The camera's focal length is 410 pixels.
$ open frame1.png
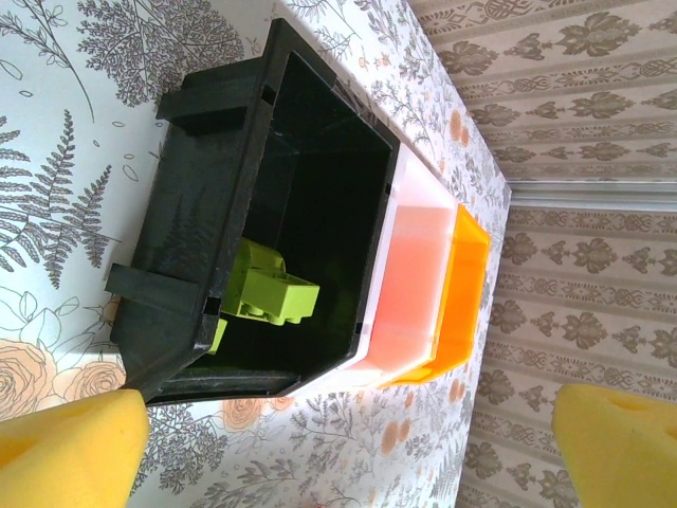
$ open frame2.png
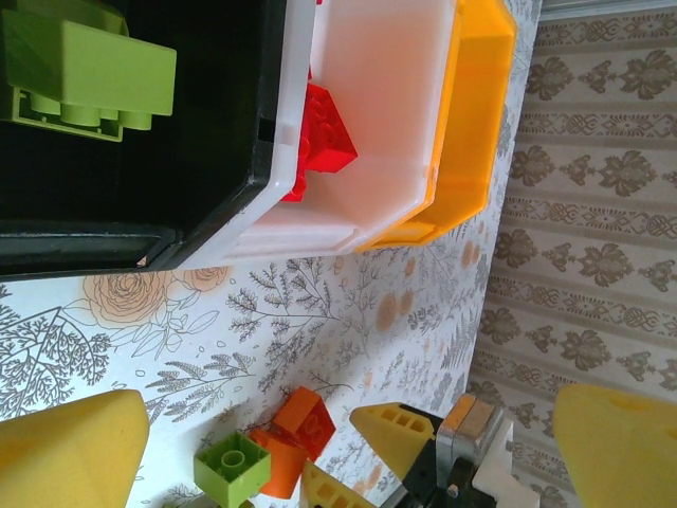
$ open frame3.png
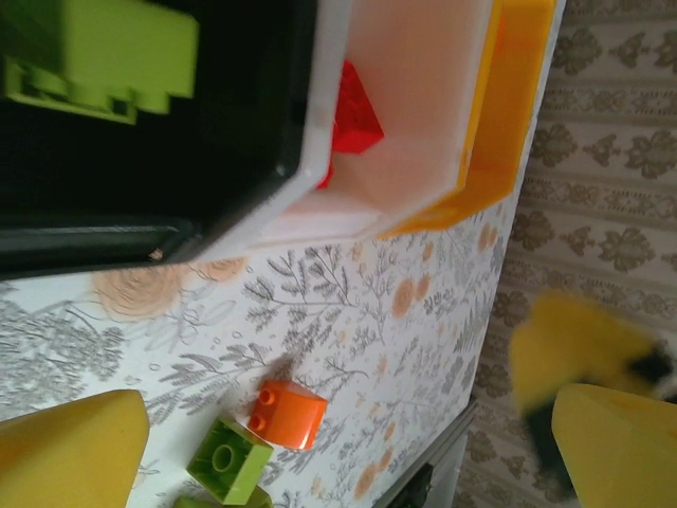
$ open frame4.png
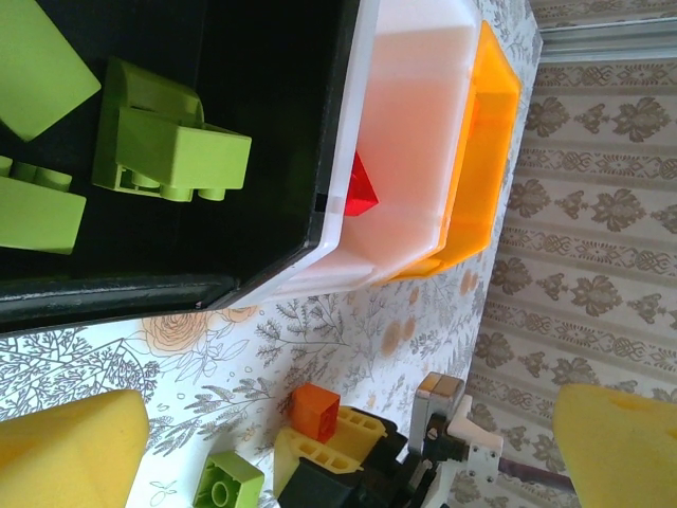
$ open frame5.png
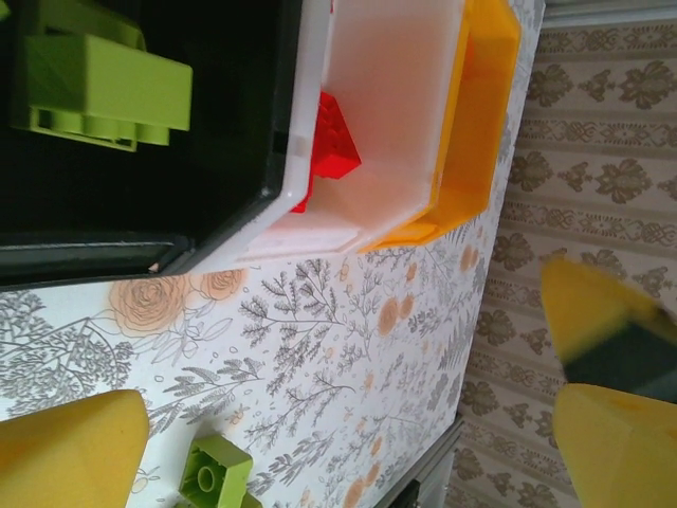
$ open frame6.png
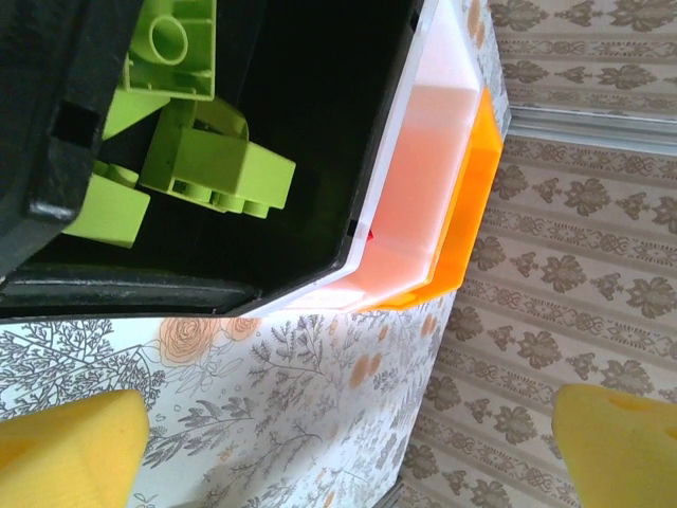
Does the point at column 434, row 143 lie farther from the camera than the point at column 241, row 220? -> yep
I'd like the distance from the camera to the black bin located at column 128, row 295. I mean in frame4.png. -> approx. 14 centimeters
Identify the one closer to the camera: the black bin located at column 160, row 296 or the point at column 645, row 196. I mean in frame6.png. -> the black bin located at column 160, row 296
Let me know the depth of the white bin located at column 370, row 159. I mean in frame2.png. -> approx. 24 centimeters
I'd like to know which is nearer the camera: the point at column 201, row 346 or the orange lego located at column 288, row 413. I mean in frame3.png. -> the point at column 201, row 346
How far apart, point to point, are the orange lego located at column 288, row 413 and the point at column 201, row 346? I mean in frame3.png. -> approx. 7 centimeters
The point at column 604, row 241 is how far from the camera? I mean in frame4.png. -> approx. 66 centimeters
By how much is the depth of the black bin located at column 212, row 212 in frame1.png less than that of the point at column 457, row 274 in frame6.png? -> 21 centimeters
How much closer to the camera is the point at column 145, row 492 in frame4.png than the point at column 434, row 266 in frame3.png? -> 22 centimeters
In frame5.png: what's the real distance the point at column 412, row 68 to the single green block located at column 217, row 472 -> approx. 25 centimeters
